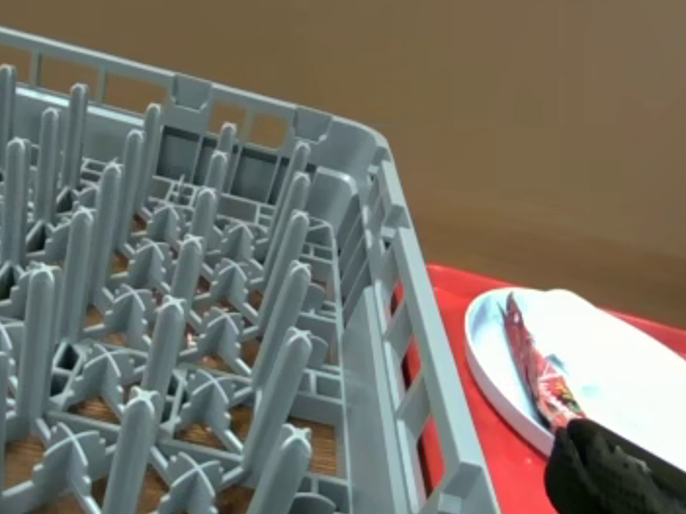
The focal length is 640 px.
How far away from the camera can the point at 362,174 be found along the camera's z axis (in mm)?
480

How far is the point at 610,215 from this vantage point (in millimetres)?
704

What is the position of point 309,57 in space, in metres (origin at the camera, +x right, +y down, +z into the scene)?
(-0.031, -0.179, 0.565)

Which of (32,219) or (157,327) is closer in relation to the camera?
(157,327)

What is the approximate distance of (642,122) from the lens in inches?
25.52

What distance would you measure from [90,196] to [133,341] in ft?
0.415

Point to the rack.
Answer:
[14, 270]

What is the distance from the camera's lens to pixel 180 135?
1.535ft

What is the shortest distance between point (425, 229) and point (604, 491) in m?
0.520

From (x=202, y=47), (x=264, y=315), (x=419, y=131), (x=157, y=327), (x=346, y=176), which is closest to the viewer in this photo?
(x=157, y=327)

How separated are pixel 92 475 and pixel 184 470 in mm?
43

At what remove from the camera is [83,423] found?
10.77 inches

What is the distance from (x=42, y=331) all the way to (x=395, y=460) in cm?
15.3

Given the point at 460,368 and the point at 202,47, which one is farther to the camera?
the point at 202,47

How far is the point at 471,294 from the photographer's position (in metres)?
0.506

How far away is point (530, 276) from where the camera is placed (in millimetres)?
590

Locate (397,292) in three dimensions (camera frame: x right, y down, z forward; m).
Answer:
(0.027, 0.018, 0.342)

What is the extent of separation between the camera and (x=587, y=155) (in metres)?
0.660
